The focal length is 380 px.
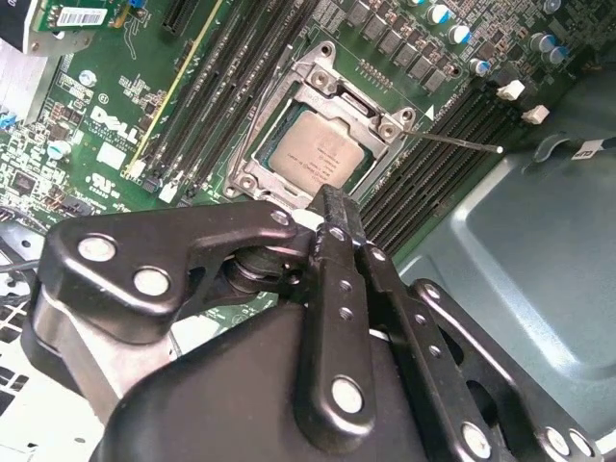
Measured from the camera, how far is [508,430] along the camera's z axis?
87mm

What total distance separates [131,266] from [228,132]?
15.5 cm

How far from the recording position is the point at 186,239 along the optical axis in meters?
0.08

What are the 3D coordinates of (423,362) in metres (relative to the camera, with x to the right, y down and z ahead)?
(0.024, 0.027, 0.078)

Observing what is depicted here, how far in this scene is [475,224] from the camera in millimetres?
225

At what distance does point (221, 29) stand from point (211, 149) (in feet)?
0.21

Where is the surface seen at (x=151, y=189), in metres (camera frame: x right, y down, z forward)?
(-0.086, -0.022, 0.211)

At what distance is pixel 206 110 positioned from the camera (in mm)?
205

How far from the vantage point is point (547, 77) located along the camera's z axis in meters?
0.20

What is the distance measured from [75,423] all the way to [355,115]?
0.23 m

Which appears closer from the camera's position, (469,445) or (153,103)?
(469,445)

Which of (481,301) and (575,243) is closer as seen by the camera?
(575,243)

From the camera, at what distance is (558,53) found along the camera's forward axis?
7.55 inches

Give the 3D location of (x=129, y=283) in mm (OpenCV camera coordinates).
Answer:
(-31, 9, 66)

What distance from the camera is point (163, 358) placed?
6.8 cm

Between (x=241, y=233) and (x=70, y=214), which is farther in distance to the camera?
(x=70, y=214)

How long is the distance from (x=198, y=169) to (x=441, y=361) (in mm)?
179

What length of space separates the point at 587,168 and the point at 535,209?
29mm

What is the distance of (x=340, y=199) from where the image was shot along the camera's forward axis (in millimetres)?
159

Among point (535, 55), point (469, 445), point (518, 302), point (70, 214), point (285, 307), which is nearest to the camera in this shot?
point (469, 445)

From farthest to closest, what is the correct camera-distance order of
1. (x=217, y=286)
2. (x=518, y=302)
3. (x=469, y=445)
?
1. (x=518, y=302)
2. (x=217, y=286)
3. (x=469, y=445)

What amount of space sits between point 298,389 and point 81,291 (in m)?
0.04

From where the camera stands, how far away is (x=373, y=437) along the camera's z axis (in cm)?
6.5
